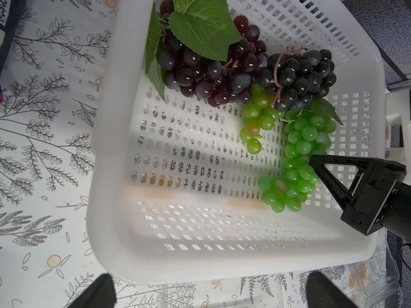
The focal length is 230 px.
- the basket @ x=110, y=125 side-to-side offset from the fingertips (inches; count right as positive): -2
- fingers to the basket @ x=110, y=125 forward along the tool axis (inches): 2
